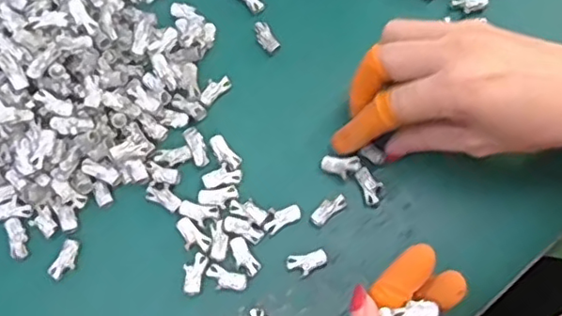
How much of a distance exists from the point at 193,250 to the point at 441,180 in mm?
151

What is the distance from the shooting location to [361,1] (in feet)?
1.29

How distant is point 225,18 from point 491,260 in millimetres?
221

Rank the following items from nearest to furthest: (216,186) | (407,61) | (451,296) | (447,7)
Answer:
(451,296)
(407,61)
(216,186)
(447,7)

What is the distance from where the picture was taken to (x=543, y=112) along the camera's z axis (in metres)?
0.29

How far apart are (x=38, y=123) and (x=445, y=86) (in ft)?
0.74

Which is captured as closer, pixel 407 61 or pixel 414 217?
pixel 407 61

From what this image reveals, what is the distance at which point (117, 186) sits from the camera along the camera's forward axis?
342 mm

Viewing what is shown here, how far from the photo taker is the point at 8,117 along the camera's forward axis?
32.1 cm

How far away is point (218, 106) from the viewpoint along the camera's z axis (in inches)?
14.20

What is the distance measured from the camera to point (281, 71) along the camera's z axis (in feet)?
1.23

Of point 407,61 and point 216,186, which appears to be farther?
point 216,186

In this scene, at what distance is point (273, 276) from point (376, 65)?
0.13m

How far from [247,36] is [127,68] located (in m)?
0.08

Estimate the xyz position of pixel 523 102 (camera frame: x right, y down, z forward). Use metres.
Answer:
(0.120, -0.028, 0.292)

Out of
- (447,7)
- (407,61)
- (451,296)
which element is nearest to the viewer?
(451,296)

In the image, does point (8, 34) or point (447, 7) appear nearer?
point (8, 34)

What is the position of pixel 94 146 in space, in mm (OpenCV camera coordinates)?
(-105, -7, 332)

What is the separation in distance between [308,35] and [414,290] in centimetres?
18.2

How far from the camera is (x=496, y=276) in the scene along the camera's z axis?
33.6cm

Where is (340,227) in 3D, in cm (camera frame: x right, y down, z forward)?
(3.5, 4.0, 34.2)

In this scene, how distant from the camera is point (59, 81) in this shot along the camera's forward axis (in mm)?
340

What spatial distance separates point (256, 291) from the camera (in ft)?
1.07
